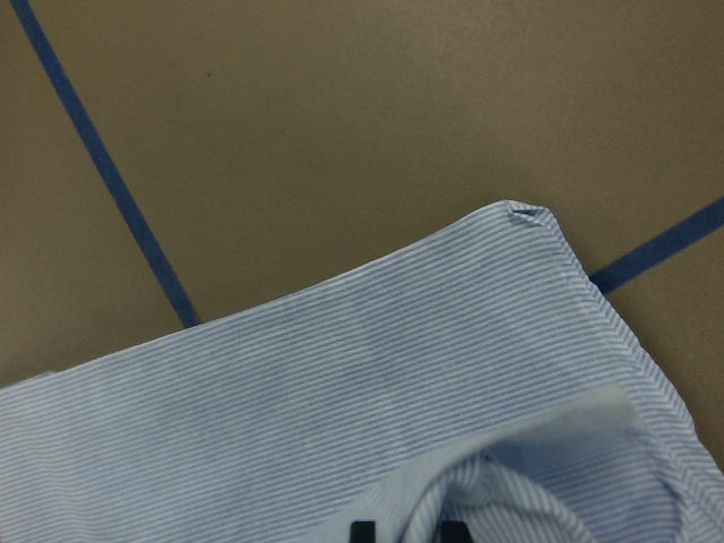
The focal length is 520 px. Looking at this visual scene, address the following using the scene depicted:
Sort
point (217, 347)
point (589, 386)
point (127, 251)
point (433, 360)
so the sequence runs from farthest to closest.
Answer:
point (127, 251) → point (217, 347) → point (433, 360) → point (589, 386)

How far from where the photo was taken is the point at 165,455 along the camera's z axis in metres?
0.254

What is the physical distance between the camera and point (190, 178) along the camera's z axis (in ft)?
0.863

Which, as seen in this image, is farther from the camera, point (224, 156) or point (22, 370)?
point (22, 370)

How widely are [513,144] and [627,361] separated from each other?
100 millimetres

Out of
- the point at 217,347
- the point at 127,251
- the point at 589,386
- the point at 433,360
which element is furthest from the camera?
the point at 127,251

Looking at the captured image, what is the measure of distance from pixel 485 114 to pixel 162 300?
180 millimetres

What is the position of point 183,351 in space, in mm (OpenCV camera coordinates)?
(-86, 39, 250)

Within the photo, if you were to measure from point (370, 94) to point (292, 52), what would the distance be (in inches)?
1.79

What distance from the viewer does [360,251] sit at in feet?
0.792

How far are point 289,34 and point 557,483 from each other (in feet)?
0.763

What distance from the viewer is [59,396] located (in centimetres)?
26.8

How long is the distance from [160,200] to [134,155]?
2.9 cm

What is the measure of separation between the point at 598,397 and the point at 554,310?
3.7 cm

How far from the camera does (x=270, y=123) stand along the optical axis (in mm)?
254

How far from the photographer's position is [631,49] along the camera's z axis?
217mm

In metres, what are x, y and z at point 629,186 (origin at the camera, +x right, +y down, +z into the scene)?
(0.109, -0.034, 0.215)

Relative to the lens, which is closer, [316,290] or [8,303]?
[316,290]

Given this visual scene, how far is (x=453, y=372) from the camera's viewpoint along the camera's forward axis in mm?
221

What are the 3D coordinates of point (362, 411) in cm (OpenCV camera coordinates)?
(0.0, 6.2, 22.9)

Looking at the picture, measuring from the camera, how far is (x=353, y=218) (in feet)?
0.796

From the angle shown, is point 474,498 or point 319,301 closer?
point 474,498

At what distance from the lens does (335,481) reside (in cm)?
23.0
